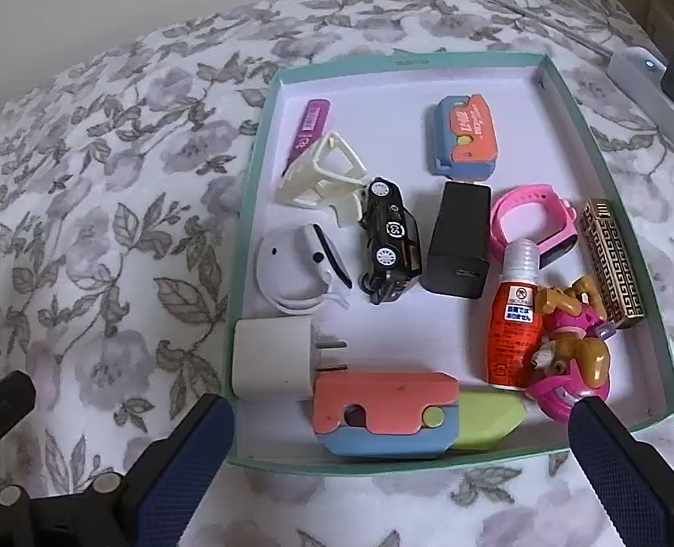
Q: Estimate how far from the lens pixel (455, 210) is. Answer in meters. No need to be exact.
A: 0.20
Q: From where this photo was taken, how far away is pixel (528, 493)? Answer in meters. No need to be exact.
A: 0.16
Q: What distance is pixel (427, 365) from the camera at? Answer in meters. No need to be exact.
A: 0.21
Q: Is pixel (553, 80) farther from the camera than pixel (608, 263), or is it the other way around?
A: pixel (553, 80)
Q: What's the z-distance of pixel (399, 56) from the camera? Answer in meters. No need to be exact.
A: 0.29
